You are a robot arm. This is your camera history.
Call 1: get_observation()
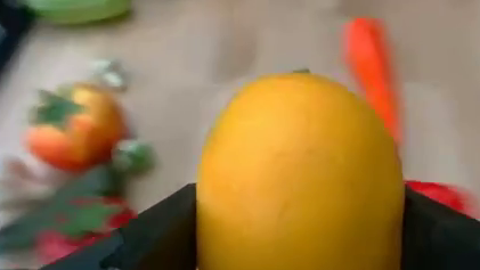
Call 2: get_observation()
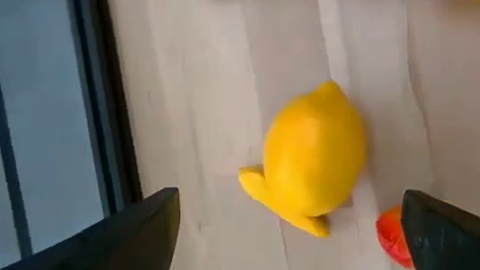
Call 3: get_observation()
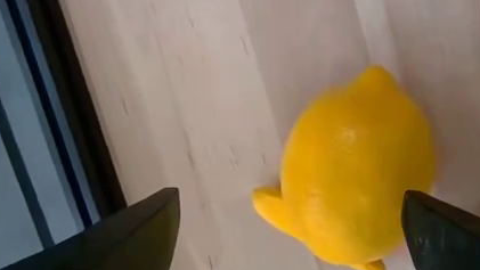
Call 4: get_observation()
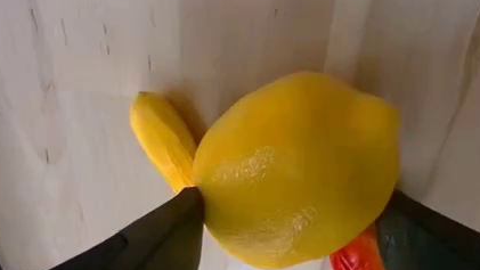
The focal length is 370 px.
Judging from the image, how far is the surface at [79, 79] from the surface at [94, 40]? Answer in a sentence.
The distance separating the surface at [79, 79] and the surface at [94, 40] is roughly 1.5 cm.

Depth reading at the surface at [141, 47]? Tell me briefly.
The surface at [141, 47] is at a depth of 11.7 cm.

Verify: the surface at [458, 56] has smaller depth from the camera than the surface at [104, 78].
Yes

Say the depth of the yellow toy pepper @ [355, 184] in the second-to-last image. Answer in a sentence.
The z-distance from the camera to the yellow toy pepper @ [355, 184] in the second-to-last image is 11.7 cm.

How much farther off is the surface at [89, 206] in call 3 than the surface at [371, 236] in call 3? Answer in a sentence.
With the surface at [371, 236] in call 3 set to zero depth, the surface at [89, 206] in call 3 sits at 8.9 cm.

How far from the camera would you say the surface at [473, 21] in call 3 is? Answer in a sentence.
The distance between the lens and the surface at [473, 21] in call 3 is 13.4 cm.

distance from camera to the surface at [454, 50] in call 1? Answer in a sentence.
The range from the camera to the surface at [454, 50] in call 1 is 38.2 cm.

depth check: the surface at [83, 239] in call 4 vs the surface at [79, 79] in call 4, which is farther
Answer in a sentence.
Of the surface at [83, 239] in call 4 and the surface at [79, 79] in call 4, the one sitting further away is the surface at [83, 239] in call 4.

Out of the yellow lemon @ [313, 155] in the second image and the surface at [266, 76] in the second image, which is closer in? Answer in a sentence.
Between the surface at [266, 76] in the second image and the yellow lemon @ [313, 155] in the second image, the nearer to the camera turns out to be the yellow lemon @ [313, 155] in the second image.

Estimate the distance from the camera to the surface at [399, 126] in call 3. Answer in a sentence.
From where the picture was taken, the surface at [399, 126] in call 3 is about 11.8 cm away.

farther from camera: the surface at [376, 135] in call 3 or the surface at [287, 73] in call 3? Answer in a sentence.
In terms of distance to the camera, between the surface at [376, 135] in call 3 and the surface at [287, 73] in call 3 the larger belongs to the surface at [287, 73] in call 3.

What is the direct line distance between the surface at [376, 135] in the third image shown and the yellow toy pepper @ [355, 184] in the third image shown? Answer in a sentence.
The actual distance between the surface at [376, 135] in the third image shown and the yellow toy pepper @ [355, 184] in the third image shown is close to 1.7 cm.

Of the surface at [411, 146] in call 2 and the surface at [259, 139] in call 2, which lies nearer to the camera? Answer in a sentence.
Of the two, the surface at [411, 146] in call 2 and the surface at [259, 139] in call 2, the one nearest the camera is the surface at [411, 146] in call 2.

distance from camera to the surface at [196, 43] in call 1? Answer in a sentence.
The estimated depth of the surface at [196, 43] in call 1 from the camera is 43.8 cm.

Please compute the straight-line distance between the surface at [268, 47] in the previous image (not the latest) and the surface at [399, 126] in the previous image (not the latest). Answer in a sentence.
The 3D distance between the surface at [268, 47] in the previous image (not the latest) and the surface at [399, 126] in the previous image (not the latest) comes to 7.4 cm.

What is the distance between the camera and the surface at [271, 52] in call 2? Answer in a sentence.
The scene depth at the surface at [271, 52] in call 2 is 23.6 cm.

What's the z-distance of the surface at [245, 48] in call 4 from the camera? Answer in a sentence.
The distance from the camera to the surface at [245, 48] in call 4 comes out to 11.2 cm.

